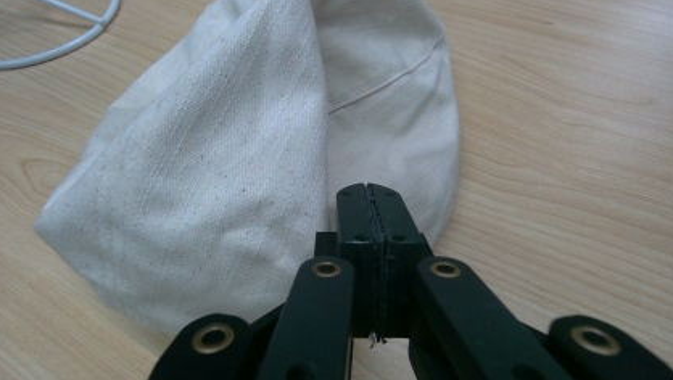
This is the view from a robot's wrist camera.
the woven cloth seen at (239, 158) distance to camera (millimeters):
117
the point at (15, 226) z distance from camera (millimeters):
187
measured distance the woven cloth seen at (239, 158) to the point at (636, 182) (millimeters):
216
